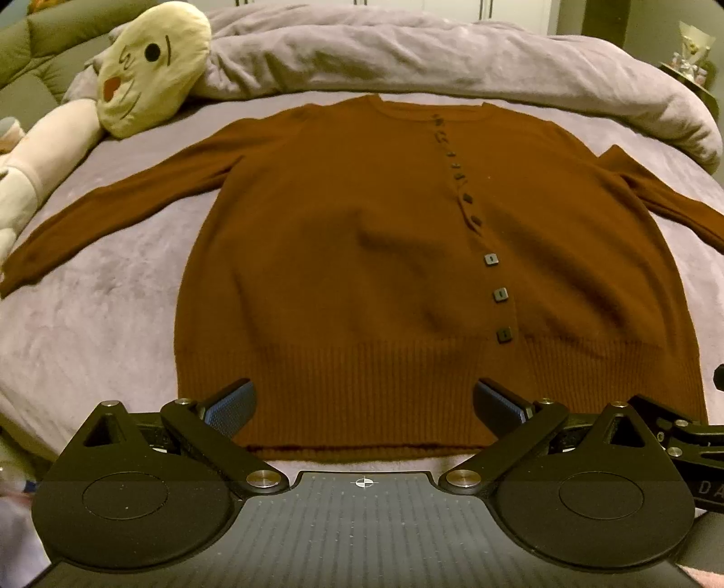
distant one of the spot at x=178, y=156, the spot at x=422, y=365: The spot at x=178, y=156.
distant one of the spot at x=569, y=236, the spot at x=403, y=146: The spot at x=403, y=146.
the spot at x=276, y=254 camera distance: 10 inches.
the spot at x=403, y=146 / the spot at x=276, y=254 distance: 8 inches.
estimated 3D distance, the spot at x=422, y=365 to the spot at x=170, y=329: 7 inches.
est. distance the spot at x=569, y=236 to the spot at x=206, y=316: 12 inches.
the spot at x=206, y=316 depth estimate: 9 inches.
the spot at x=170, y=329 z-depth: 9 inches.
